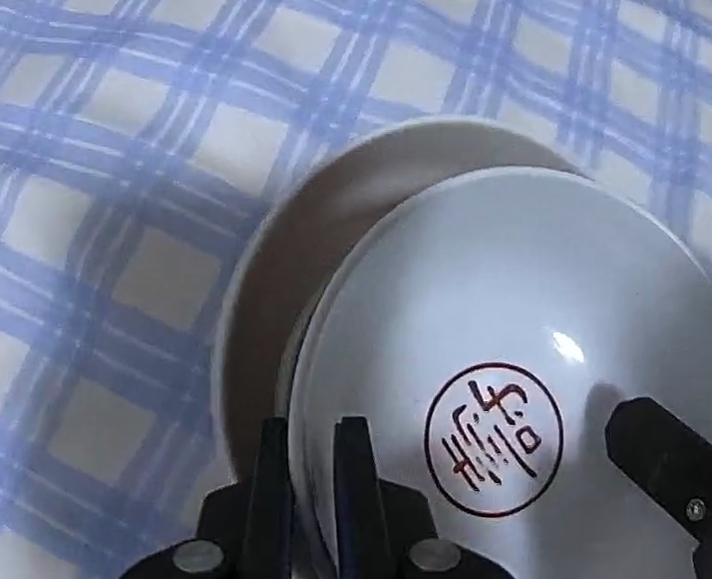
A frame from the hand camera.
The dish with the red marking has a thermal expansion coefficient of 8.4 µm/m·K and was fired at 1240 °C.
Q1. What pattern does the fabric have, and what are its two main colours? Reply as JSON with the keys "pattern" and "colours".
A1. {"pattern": "checked", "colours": ["blue", "white"]}

Q2. Judging from the image, how far is the spot at pixel (239, 61) from the red seal at (520, 379), in meters?
A2. 0.160 m

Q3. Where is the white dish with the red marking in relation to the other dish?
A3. The white dish with the red marking is resting in the other dish.

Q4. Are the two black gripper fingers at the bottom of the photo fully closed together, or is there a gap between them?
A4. There is a gap between them

Q5. Tell me the distance from the viewpoint to the red seal at (520, 379). (in meters)
A5. 0.161 m

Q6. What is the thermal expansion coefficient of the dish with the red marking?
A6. 8.4 µm/m·K

